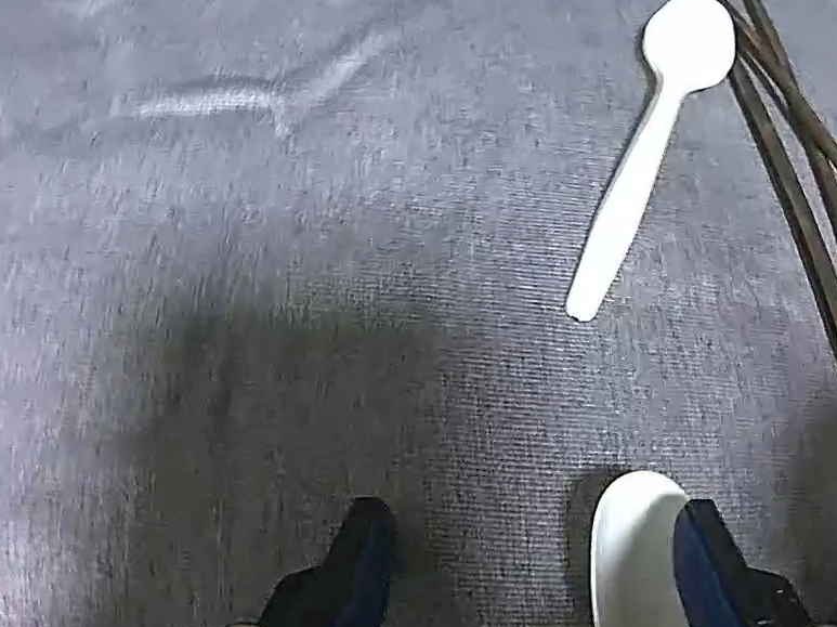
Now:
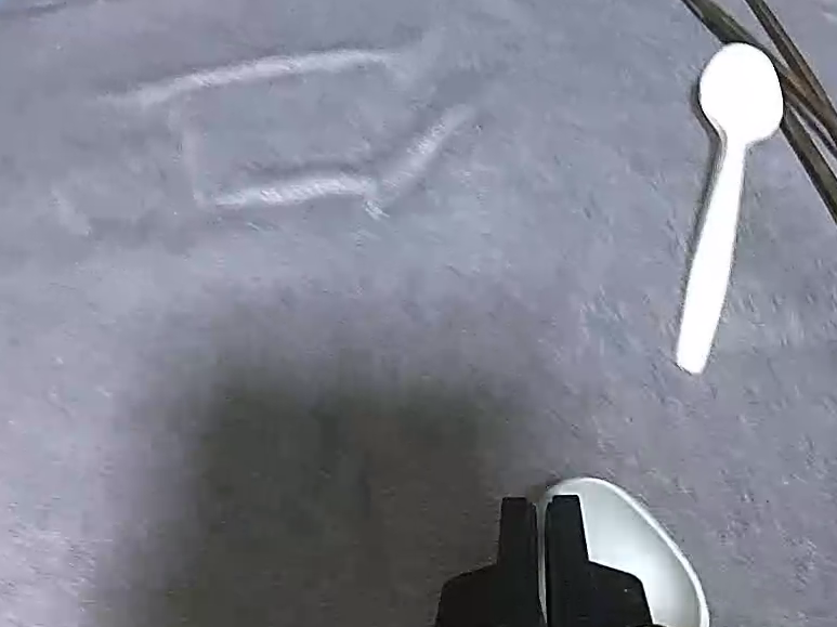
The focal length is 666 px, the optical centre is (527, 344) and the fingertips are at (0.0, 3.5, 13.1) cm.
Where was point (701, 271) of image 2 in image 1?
[608, 216]
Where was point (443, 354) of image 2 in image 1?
[323, 280]
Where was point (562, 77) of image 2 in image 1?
[505, 10]
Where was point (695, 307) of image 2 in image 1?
[596, 252]
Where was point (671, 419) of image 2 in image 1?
[551, 368]
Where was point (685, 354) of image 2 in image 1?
[577, 301]
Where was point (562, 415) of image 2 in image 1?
[433, 352]
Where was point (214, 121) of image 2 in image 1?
[144, 31]
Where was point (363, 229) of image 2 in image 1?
[265, 146]
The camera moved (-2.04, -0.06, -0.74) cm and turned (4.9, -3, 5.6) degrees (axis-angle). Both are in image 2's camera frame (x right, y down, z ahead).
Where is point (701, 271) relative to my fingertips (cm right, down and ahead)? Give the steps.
In image 1: (608, 216)
Lens distortion: small
Corrected for the turn = (608, 216) rotated by (-4.9, 3, -5.6) degrees = (632, 265)
Parallax in x = 632 − 701 = -69 px
Pixels from centre = 632 − 527 = 105 px
Depth = (focal length × move right − pixels from centre × move ahead) / parallax = (666 × (-2.04) − 105 × (-0.74)) / (-69) = (-1358.64 − (-77.7)) / (-69) = -1280.94 / (-69) = 18.6 cm
Right of the camera ≈ 5.0 cm
Down from the camera ≈ -2.1 cm
Offset = (right, down, depth) − fingertips = (5.0, -2.1, 18.6) − (0.0, 3.5, 13.1) = (5.0, -5.6, 5.5) cm
Would the fingertips close on that exact spot? no
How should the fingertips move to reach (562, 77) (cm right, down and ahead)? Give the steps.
In image 1: (505, 10)
Lens distortion: too large to triangulate
Estimated depth ≈ 22.9 cm
Right of the camera ≈ 1.3 cm
Down from the camera ≈ -9.7 cm
Offset = (right, down, depth) − fingertips = (1.3, -9.7, 22.9) − (0.0, 3.5, 13.1) = (1.3, -13.2, 9.8) cm
Would the fingertips close on that exact spot? no
